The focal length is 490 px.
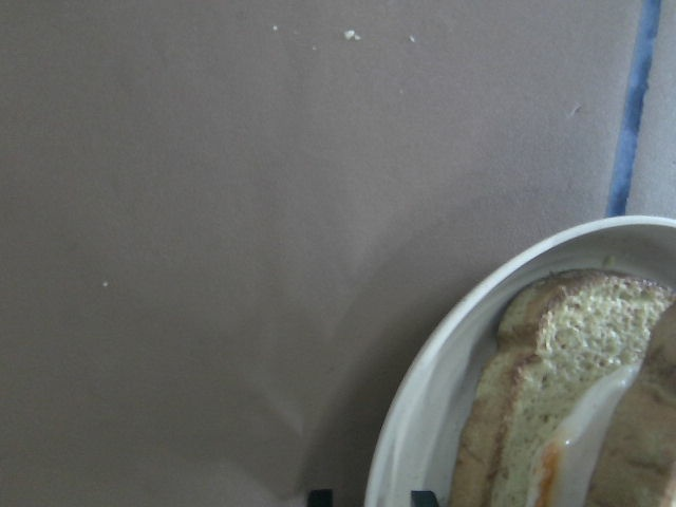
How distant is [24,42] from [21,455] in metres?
0.12

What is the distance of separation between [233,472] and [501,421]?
0.286 ft

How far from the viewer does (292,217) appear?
0.523 feet

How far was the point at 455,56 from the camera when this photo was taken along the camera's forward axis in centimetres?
17.3

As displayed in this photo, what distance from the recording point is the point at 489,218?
0.18 m

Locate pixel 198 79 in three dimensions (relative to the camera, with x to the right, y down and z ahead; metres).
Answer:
(-0.042, -0.053, 0.149)

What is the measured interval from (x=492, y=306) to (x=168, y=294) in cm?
10.7

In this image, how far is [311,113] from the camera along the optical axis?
0.522ft

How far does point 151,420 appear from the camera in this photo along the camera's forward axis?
0.493 ft

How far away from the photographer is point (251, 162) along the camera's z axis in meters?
0.15

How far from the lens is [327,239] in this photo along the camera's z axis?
0.536ft

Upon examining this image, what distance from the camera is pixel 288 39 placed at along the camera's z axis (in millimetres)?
156

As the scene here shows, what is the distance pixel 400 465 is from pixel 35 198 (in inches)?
5.40

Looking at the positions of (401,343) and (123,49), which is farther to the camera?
(401,343)

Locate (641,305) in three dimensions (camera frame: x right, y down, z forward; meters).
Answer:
(0.105, 0.017, 0.169)

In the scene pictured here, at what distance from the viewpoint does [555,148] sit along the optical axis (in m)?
0.19

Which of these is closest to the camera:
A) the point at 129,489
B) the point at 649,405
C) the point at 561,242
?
the point at 649,405

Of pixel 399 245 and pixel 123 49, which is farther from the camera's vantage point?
pixel 399 245

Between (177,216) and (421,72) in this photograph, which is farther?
(421,72)

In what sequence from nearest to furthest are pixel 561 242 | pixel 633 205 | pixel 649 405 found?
1. pixel 649 405
2. pixel 561 242
3. pixel 633 205

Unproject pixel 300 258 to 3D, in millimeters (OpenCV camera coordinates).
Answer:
(-12, 1, 161)

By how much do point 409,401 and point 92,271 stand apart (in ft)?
0.35

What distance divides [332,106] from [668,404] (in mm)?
128
